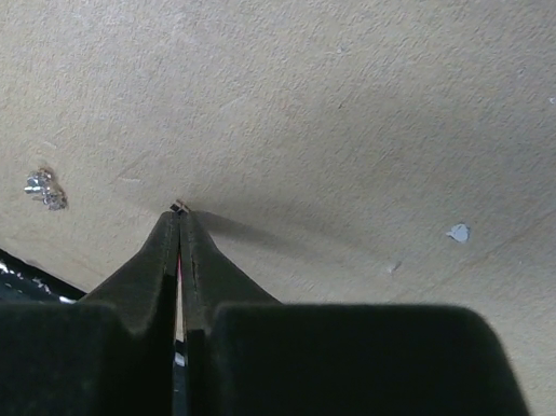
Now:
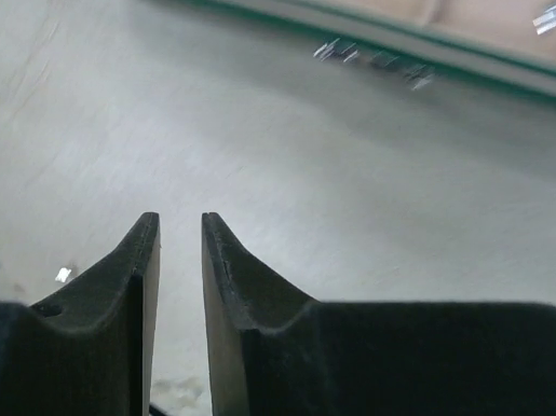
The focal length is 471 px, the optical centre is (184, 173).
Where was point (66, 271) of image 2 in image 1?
[38, 178]
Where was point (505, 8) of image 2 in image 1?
out of view
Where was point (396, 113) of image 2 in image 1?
out of view
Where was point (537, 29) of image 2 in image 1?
out of view
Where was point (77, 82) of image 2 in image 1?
out of view
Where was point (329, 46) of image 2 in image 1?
out of view
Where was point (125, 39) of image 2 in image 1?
out of view
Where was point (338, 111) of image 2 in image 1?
out of view
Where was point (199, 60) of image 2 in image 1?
out of view
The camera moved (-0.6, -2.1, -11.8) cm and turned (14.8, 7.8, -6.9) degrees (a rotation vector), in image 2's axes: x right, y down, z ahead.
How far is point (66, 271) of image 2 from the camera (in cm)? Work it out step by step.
In image 1: (38, 178)
Lens distortion: small
With the camera's turn undone = (38, 178) rotated by (-14.8, -7.8, 6.9) degrees = (-50, 283)
Parallax in x = -50 - 66 = -116 px
Pixels from centre = -50 - 184 = -234 px
Depth = (focal length · move right - pixels from centre · move ahead) / parallax = (471 · (-0.6) - (-234) · (-11.8)) / (-116) = (-282.6 - 2761.2) / (-116) = -3043.8 / (-116) = 26.2 cm
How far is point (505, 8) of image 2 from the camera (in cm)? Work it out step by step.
In image 1: out of view, so can't triangulate
Depth by eye ≈ 15.1 cm
